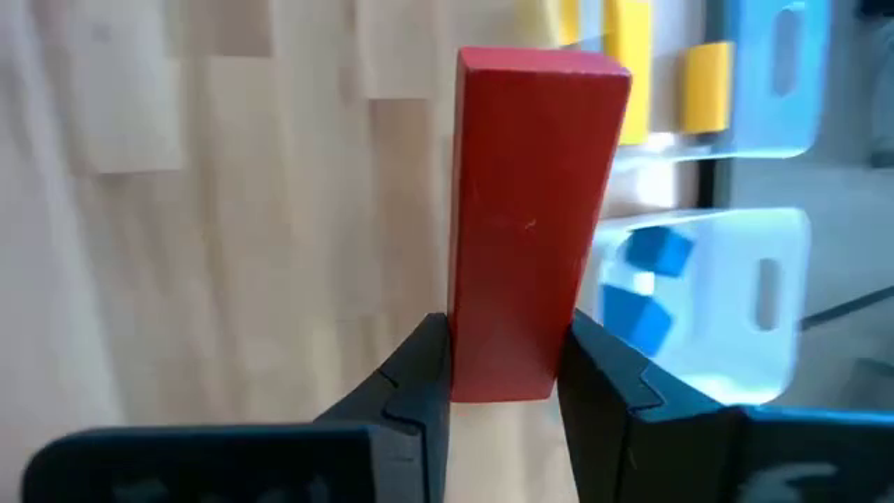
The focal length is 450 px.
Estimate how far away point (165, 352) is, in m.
0.214
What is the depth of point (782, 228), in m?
0.325
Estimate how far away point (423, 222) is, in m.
0.267
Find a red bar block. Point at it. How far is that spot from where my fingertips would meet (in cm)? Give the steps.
Where the fingertips would meet: at (499, 329), depth ≈ 10.9 cm
Red bar block: at (531, 210), depth ≈ 7.9 cm
Forward = object depth - fingertip depth = 7.9 - 10.9 = -3.0 cm
Right of the fingertips ≈ 0.3 cm
Down from the fingertips ≈ -2.6 cm
Total distance = √(forward² + right² + down²) = √((-3.0)² + 0.3² + (-2.6)²) = 4.0 cm
